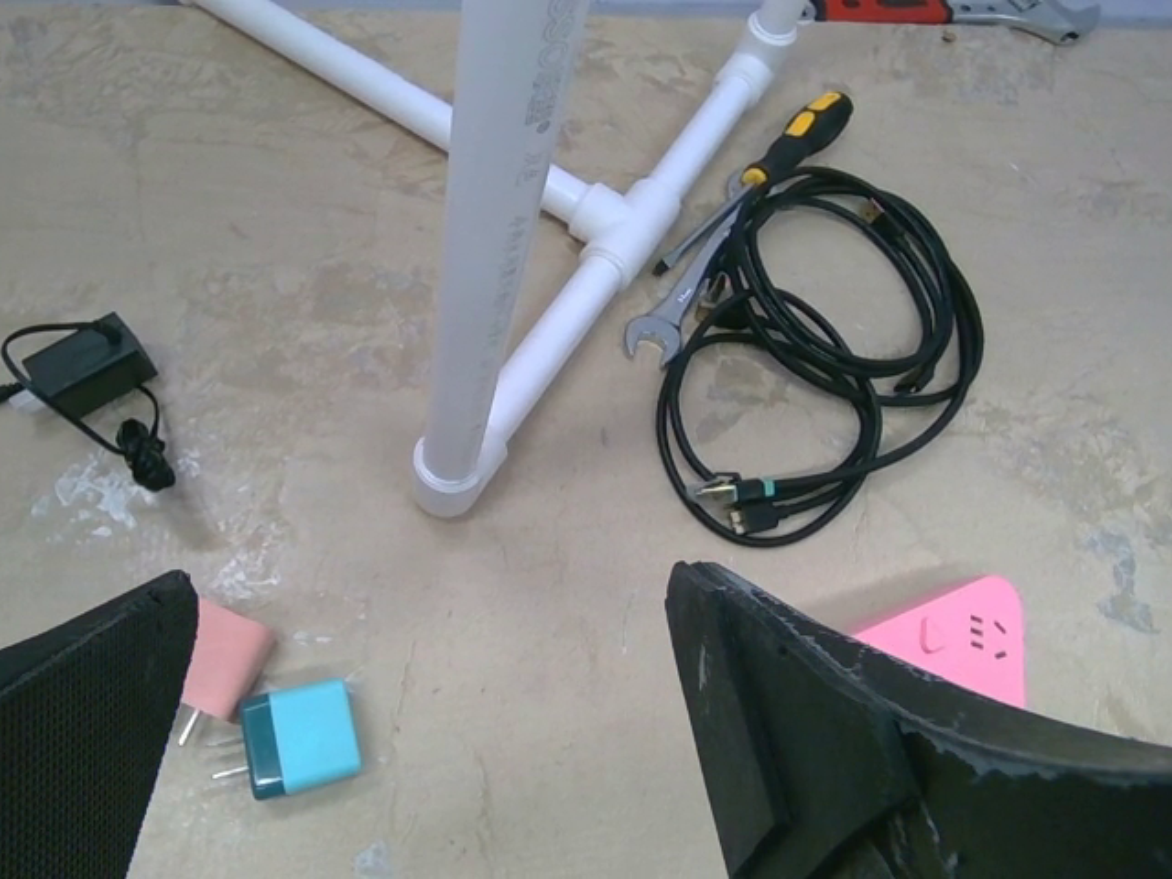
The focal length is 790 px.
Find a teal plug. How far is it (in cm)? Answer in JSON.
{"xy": [299, 724], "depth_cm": 32.5}
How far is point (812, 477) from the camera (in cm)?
40.8
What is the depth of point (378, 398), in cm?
41.8
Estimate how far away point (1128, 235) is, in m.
0.540
